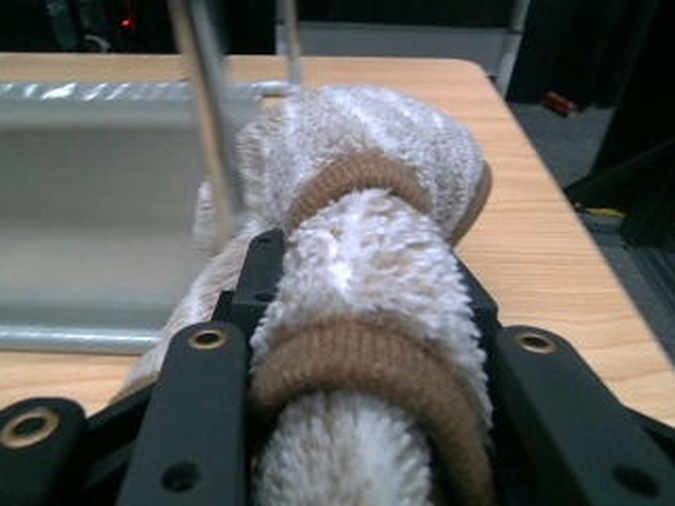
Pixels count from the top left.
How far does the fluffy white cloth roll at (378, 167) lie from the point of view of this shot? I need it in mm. 95
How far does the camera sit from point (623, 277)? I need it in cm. 113.4
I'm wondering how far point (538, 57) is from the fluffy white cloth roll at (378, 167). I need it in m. 1.994
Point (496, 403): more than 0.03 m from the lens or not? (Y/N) Y.
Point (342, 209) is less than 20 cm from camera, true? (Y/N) Y.
